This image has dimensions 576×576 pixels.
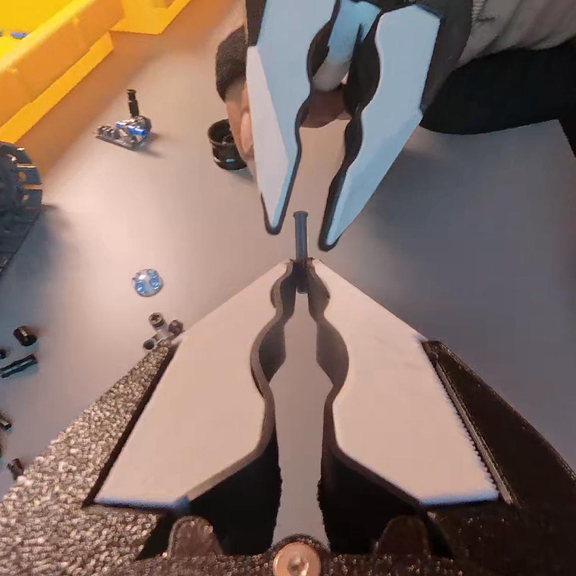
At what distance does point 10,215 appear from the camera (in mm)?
273

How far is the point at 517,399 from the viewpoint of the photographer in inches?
7.22

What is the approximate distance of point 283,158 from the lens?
149 mm

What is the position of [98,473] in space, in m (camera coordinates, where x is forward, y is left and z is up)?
(0.068, 0.031, -0.031)

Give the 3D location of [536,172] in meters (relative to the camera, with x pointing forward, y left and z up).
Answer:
(0.275, -0.171, 0.078)

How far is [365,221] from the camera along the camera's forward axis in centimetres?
25.7

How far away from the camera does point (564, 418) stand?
0.580 feet

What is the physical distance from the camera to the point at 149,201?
28.1 cm

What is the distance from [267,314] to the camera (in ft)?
0.348

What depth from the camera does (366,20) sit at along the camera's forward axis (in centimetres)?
18.4

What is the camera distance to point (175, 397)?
0.271 ft
